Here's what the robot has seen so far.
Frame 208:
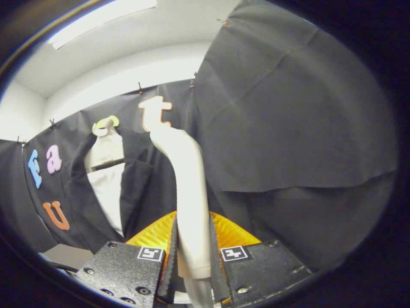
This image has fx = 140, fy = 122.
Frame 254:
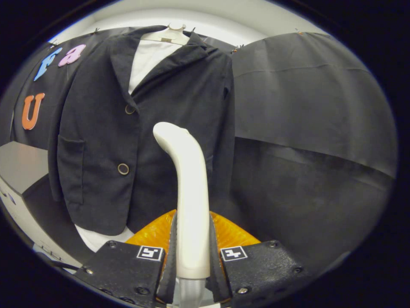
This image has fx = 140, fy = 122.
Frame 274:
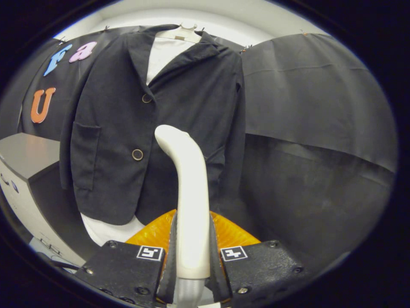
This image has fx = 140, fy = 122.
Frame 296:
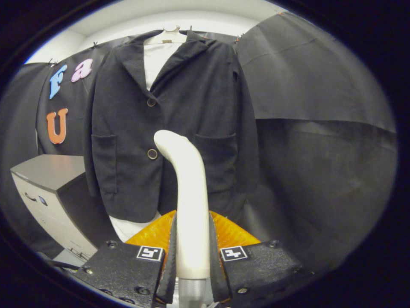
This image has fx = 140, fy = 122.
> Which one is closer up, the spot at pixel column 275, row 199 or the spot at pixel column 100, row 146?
The spot at pixel column 100, row 146
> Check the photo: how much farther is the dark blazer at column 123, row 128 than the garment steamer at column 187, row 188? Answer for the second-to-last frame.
10.0 cm
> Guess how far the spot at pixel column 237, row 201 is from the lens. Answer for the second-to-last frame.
68.0 cm
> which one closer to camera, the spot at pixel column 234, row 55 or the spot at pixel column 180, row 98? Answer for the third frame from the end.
The spot at pixel column 180, row 98
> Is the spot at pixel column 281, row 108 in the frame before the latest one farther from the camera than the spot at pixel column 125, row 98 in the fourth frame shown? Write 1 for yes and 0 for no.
1
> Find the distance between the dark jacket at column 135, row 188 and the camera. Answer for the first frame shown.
24.3 cm
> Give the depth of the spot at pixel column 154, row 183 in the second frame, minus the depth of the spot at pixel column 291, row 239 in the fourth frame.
-17.0 cm
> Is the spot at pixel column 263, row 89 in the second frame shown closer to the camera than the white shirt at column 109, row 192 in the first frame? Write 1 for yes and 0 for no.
0
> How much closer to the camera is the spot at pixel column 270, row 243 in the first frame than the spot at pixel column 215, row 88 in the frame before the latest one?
21.3 cm
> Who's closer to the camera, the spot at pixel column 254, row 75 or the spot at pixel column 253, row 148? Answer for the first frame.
The spot at pixel column 254, row 75
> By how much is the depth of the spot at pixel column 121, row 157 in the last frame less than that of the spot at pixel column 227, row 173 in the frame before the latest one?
7.7 cm
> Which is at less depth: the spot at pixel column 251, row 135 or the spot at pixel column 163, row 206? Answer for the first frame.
The spot at pixel column 163, row 206
